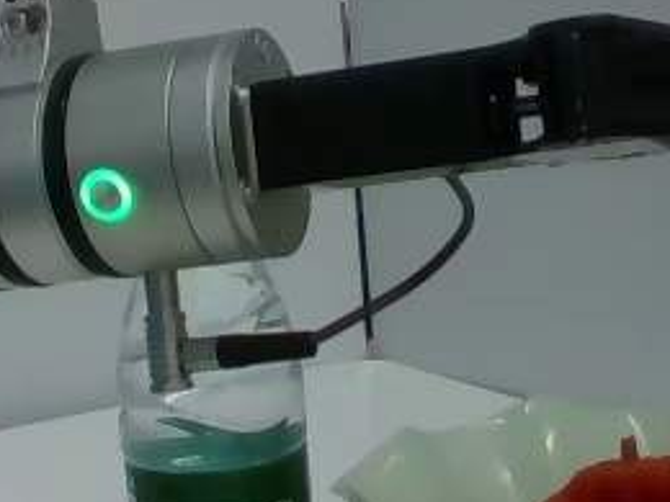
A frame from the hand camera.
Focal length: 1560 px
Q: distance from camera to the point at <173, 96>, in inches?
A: around 15.2 in
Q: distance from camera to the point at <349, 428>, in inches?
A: around 33.1 in
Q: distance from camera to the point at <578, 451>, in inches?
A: around 24.1 in
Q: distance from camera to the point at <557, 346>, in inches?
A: around 33.2 in
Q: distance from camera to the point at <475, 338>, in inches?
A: around 35.9 in
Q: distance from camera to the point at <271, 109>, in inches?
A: around 15.1 in
